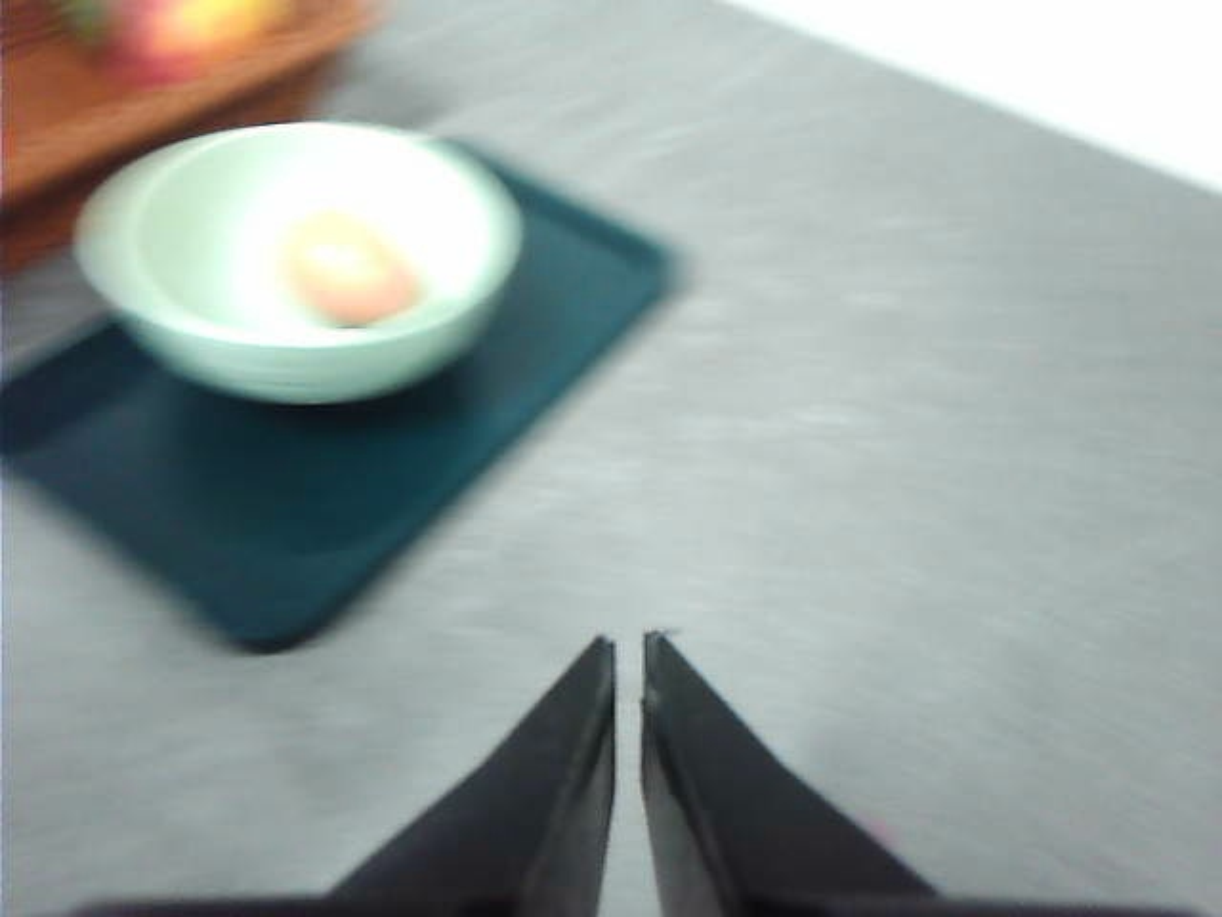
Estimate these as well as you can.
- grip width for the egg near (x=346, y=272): 2.0 in
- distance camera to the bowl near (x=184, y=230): 13.0 in
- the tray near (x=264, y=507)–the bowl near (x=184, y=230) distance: 4.6 in
